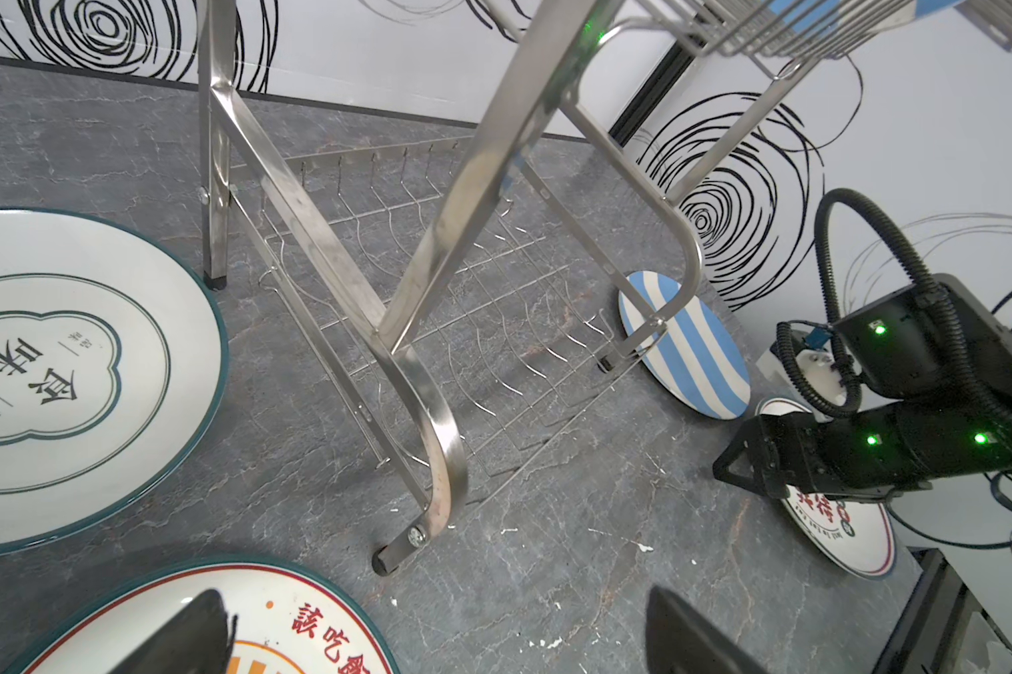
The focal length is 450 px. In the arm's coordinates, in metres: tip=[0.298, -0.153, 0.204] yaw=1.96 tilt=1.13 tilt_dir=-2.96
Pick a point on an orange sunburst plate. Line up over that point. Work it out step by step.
Orange sunburst plate: pixel (289, 668)
Where the gripper would land: (290, 664)
Gap right in the image ≈ 0.000 m
Gap up in the image ≈ -0.002 m
Image right, in the arm's axes = (cos(yaw), sin(yaw)) = (cos(1.96), sin(1.96)) = (-0.379, 0.925)
Image up, in the arm's axes = (-sin(yaw), cos(yaw)) = (-0.925, -0.379)
Move = gap right * image right + gap up * image up = 0.000 * (-0.379, 0.925) + (-0.002) * (-0.925, -0.379) = (0.002, 0.001) m
Target = tip + move = (0.298, -0.153) + (0.002, 0.001) = (0.300, -0.152) m
Length of the move = sqrt(0.002^2 + 0.001^2) = 0.002 m
Lined up already (within 0.02 m)? 0.002 < 0.02, so yes
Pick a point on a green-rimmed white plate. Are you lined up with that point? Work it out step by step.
Green-rimmed white plate: pixel (4, 385)
Where the gripper would land: (290, 664)
Gap right in the image ≈ -0.177 m
Gap up in the image ≈ 0.119 m
Image right, in the arm's axes = (cos(yaw), sin(yaw)) = (cos(1.96), sin(1.96)) = (-0.379, 0.925)
Image up, in the arm's axes = (-sin(yaw), cos(yaw)) = (-0.925, -0.379)
Move = gap right * image right + gap up * image up = -0.177 * (-0.379, 0.925) + 0.119 * (-0.925, -0.379) = (-0.043, -0.209) m
Target = tip + move = (0.298, -0.153) + (-0.043, -0.209) = (0.255, -0.362) m
Length of the move = sqrt((-0.043)^2 + (-0.209)^2) = 0.213 m
Lined up (within 0.02 m)? 0.213 >= 0.02, so no
